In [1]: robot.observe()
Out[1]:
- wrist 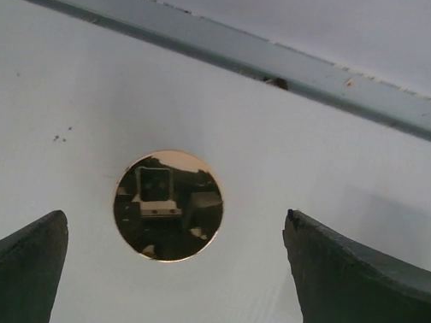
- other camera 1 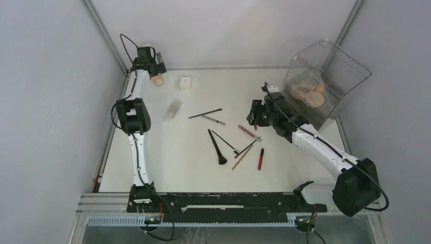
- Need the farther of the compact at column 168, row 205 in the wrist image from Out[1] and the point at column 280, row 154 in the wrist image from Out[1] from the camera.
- The point at column 280, row 154 in the wrist image from Out[1]
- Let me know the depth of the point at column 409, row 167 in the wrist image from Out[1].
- Roughly 25 centimetres
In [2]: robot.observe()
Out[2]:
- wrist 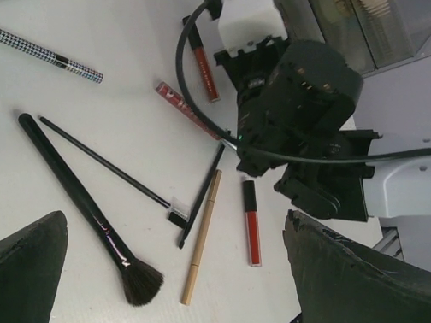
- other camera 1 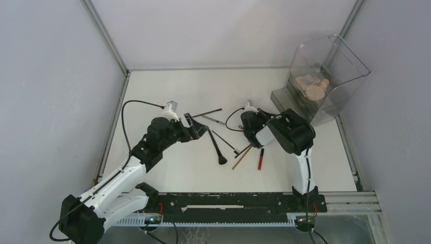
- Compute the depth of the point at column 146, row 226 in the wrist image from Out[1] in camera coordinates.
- Roughly 17 centimetres
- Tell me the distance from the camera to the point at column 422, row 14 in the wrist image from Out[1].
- Roughly 19 centimetres
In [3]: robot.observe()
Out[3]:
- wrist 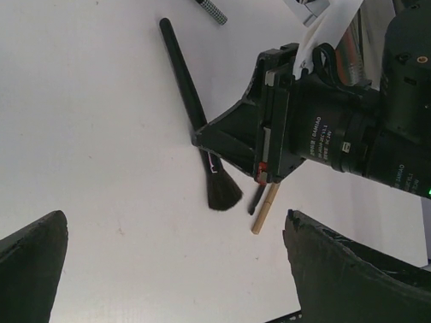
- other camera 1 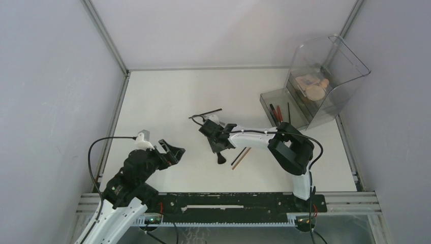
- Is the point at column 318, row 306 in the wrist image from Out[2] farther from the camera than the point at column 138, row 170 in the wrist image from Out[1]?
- No
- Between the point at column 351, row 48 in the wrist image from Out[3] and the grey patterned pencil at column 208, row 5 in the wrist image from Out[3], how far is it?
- Roughly 30 centimetres
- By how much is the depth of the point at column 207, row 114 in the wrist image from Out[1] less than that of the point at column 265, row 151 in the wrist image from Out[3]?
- 5 centimetres
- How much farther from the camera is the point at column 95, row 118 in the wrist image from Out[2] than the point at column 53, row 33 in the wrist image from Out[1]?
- 11 centimetres
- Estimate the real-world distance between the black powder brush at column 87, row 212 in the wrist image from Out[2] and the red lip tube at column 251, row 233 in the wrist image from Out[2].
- Roughly 22 centimetres
